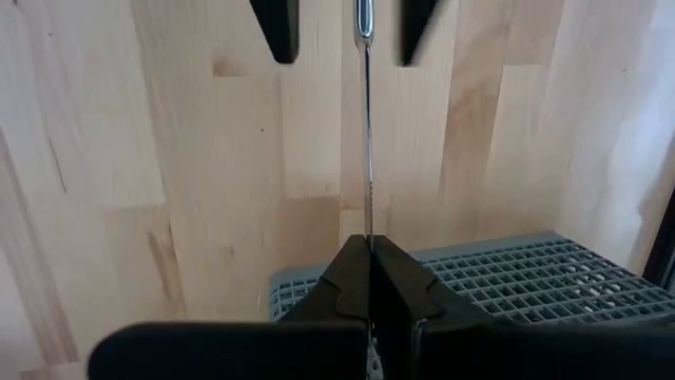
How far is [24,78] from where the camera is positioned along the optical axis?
0.726 feet

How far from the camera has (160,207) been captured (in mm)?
269

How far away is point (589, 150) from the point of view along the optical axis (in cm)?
33.9

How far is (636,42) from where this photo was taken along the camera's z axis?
1.010ft

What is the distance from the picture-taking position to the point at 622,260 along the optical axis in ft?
1.327

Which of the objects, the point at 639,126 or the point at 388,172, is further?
the point at 639,126

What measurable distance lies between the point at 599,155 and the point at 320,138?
0.286m

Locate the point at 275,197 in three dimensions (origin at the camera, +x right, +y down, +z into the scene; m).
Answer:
(-0.050, 0.008, 0.287)

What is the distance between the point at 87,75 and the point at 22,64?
0.035 meters

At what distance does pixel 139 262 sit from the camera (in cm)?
28.1

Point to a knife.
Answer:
(368, 158)

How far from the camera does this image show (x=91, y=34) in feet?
0.723

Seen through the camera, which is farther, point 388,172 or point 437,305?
point 388,172

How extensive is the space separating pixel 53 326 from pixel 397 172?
1.038 feet

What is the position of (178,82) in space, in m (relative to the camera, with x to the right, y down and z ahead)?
(-0.111, -0.074, 0.241)

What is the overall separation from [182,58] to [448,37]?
0.200 m

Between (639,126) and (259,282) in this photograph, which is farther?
(639,126)

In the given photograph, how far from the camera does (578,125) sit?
0.326 m
